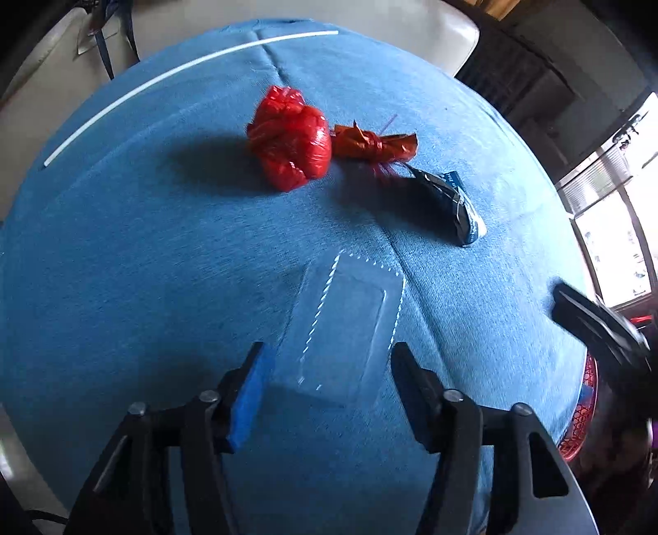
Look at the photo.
Straight-line distance, the crumpled orange wrapper @ 372,144 to the blue cloth @ 144,247?
a: 0.068m
b: 0.190m
c: 0.318m
d: 0.113m
Answer:
b: 0.190m
Which one is closer up, the crumpled orange wrapper @ 372,144 or the knotted red plastic bag @ 290,140?
a: the crumpled orange wrapper
b: the knotted red plastic bag
Answer:
b: the knotted red plastic bag
Please report the distance between the lens and the spot at 380,378.
a: 0.014m
b: 0.031m
c: 0.068m
d: 0.149m
Answer:
d: 0.149m
